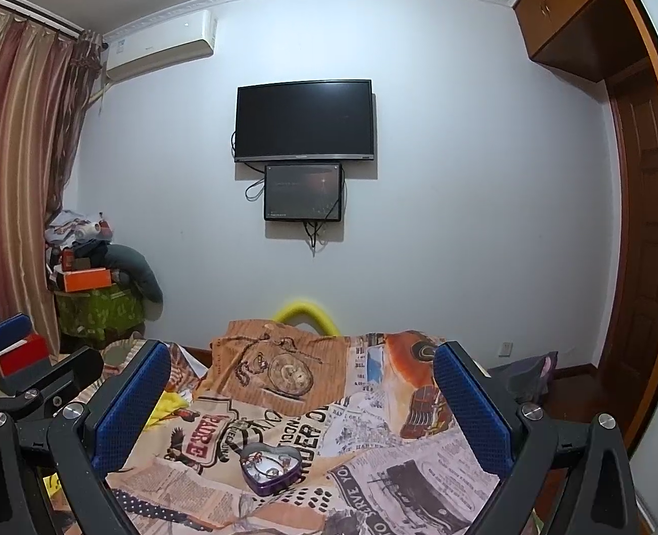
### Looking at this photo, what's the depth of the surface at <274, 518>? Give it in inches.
11.5 inches

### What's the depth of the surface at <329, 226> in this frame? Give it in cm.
157.7 centimeters

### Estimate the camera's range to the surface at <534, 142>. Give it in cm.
140.2 centimeters

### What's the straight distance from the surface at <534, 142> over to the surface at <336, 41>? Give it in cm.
125.8 centimeters

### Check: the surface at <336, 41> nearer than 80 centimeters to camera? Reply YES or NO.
NO

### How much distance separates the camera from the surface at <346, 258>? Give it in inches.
62.8 inches

